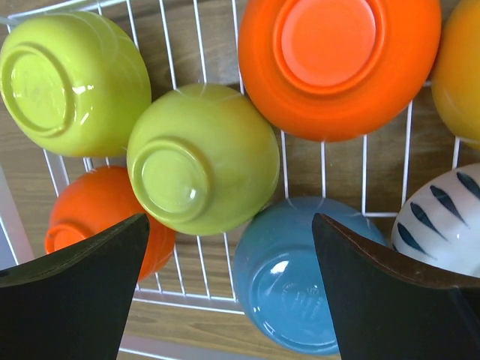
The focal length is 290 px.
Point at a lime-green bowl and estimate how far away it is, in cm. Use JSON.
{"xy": [204, 157], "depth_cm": 16.7}
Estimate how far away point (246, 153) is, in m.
0.177
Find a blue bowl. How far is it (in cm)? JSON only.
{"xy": [277, 277], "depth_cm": 18.3}
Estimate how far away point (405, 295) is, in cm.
6.5
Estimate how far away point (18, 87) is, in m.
0.200
